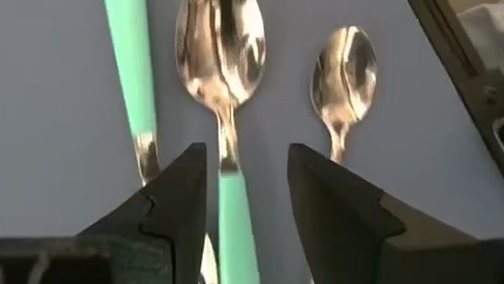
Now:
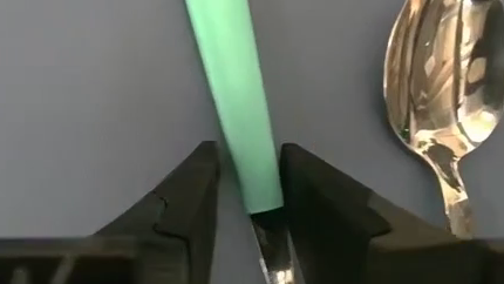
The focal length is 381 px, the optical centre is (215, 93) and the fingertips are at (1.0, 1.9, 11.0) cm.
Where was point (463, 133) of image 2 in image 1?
[226, 85]
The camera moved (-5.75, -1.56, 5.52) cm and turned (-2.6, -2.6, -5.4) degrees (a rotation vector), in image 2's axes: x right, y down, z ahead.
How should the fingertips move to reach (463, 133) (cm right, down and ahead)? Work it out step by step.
In image 1: (226, 85)
Lens distortion: small
With the camera's turn undone = (226, 85) rotated by (2.6, 2.6, 5.4) degrees = (245, 70)
Shift in x = 245 - 463 = -218 px
Pixels from centre = 245 - 215 = 30 px
Depth = (focal length * move right - pixels from centre * move ahead) / shift = (381 * (-5.75) - 30 * 5.52) / (-218) = (-2190.75 - 165.6) / (-218) = -2356.35 / (-218) = 10.8 cm
Right of the camera = (x - centre x) * depth / focal length = (463 - 215) * 10.8 / 381 = 7.0 cm
Down from the camera = (y - centre y) * depth / focal length = (133 - 93) * 10.8 / 381 = 1.1 cm
From the fingertips = (right, down, depth) - fingertips = (7.0, 1.1, 10.8) - (1.0, 1.9, 11.0) = (6.0, -0.8, -0.2) cm
Between the fingers? no
